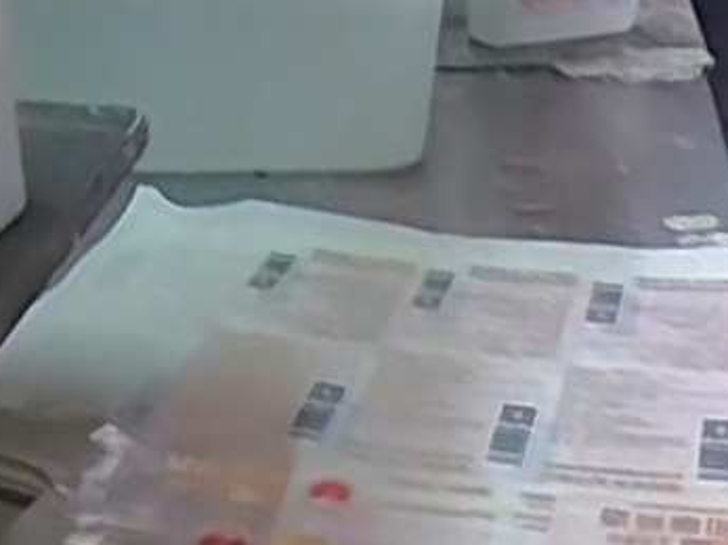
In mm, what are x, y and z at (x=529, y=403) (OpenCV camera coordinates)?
(62, 49, 525)

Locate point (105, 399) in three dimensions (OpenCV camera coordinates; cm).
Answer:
(-9.7, 4.8, 53.4)

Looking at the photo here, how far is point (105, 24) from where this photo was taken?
2.342 ft

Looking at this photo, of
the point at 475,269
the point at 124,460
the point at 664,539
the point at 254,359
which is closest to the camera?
the point at 664,539

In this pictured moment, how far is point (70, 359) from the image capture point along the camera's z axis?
56.6 centimetres

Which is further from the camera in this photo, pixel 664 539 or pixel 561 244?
pixel 561 244

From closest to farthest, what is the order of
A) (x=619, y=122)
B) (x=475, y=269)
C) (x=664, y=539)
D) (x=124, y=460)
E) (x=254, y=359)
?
(x=664, y=539)
(x=124, y=460)
(x=254, y=359)
(x=475, y=269)
(x=619, y=122)

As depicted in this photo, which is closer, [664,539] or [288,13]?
[664,539]

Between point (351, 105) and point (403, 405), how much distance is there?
0.23 metres

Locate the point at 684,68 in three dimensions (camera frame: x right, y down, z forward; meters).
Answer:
(0.196, -0.125, 0.845)

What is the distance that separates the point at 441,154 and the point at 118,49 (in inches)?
9.40

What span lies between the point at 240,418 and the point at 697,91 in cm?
40.8

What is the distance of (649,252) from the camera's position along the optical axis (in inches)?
24.77

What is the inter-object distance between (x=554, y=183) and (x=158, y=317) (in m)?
0.22

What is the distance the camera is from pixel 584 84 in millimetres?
848

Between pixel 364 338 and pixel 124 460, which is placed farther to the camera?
pixel 364 338

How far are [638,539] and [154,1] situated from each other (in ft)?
1.26

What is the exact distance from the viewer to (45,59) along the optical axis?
0.73 metres

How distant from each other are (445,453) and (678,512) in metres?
0.09

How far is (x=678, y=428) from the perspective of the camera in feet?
1.64

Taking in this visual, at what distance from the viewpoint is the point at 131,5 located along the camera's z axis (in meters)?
0.70

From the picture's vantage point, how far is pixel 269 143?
2.438 ft

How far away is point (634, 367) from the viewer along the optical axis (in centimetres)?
54.3
